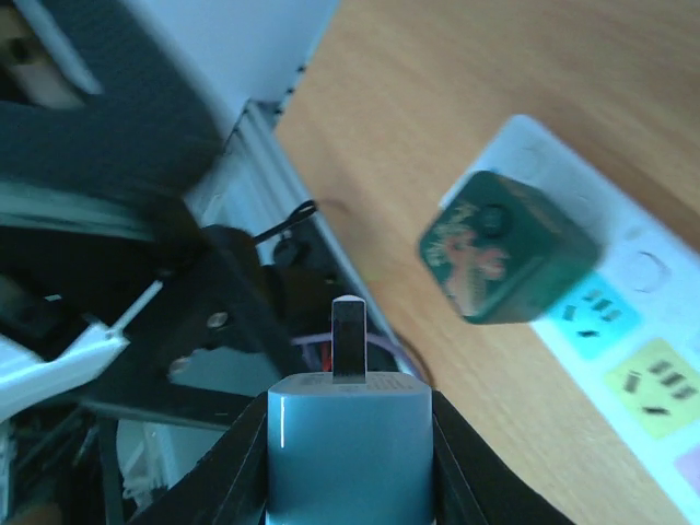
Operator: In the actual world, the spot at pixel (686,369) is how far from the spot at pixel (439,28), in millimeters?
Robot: 288 mm
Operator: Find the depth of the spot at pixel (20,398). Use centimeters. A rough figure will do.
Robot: 31 cm
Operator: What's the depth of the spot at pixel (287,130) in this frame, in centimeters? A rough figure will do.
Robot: 50 cm
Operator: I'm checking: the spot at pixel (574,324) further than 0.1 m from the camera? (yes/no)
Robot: yes
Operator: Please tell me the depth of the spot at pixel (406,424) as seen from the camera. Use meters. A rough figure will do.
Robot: 0.07 m
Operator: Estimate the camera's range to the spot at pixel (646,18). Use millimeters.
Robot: 230 mm
